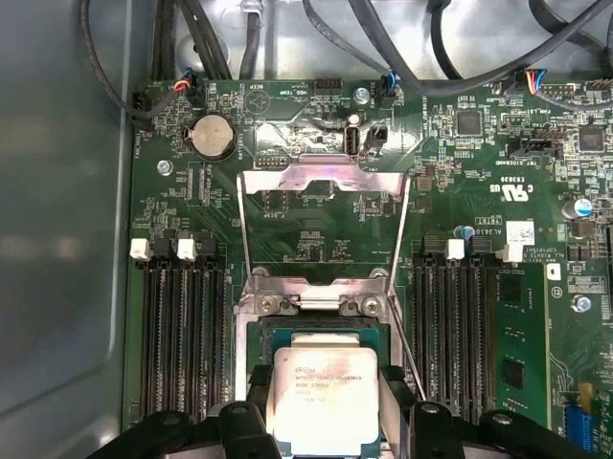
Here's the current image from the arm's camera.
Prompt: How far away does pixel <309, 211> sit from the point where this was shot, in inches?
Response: 7

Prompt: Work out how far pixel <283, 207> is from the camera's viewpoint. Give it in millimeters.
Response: 180

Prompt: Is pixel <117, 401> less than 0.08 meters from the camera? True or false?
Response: False.

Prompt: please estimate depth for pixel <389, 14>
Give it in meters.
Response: 0.20

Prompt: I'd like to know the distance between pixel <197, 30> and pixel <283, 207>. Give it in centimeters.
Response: 11

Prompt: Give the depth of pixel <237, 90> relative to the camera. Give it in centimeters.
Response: 19

